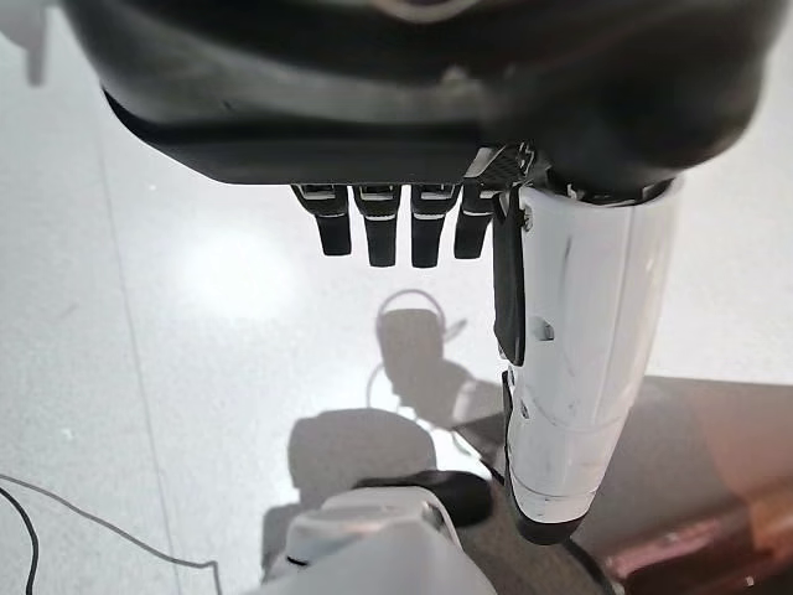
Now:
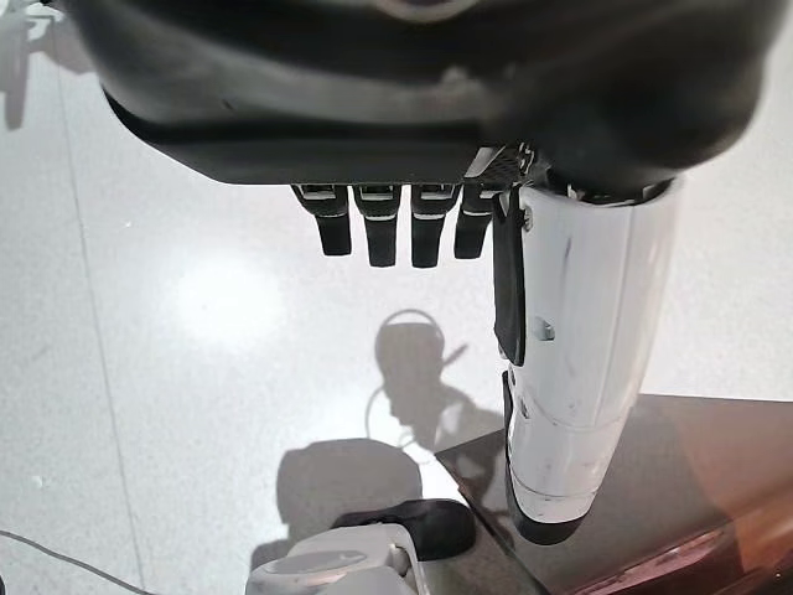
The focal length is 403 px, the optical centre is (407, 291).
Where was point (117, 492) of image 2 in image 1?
[144, 448]
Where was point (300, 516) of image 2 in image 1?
[320, 479]
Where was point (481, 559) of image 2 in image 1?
[495, 531]
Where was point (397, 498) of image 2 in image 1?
[413, 468]
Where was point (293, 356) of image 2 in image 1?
[315, 325]
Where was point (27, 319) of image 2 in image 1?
[55, 278]
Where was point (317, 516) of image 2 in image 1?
[337, 480]
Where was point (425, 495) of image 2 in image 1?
[439, 466]
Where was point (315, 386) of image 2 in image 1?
[336, 355]
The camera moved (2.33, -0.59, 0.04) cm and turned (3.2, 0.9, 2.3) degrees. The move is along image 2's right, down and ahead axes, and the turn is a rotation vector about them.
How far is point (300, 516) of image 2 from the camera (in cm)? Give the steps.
In image 1: (320, 479)
Lens distortion: small
Corrected for the turn = (320, 479) rotated by (-3.2, -0.9, -2.3) degrees = (319, 512)
Disparity in x = 319 - 300 = 19 px
Pixels from centre = 319 - 407 = -88 px
Depth = (focal length · move right - pixels from centre · move ahead) / disparity = (403 · 2.33 - (-88) · 0.04) / 19 = (938.99 - (-3.52)) / 19 = 942.51 / 19 = 49.6 cm
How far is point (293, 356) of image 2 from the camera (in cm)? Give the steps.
In image 1: (315, 325)
Lens distortion: small
Corrected for the turn = (315, 325) rotated by (-3.2, -0.9, -2.3) degrees = (310, 352)
Disparity in x = 310 - 293 = 17 px
Pixels from centre = 310 - 407 = -97 px
Depth = (focal length · move right - pixels from centre · move ahead) / disparity = (403 · 2.33 - (-97) · 0.04) / 17 = (938.99 - (-3.88)) / 17 = 942.87 / 17 = 55.5 cm
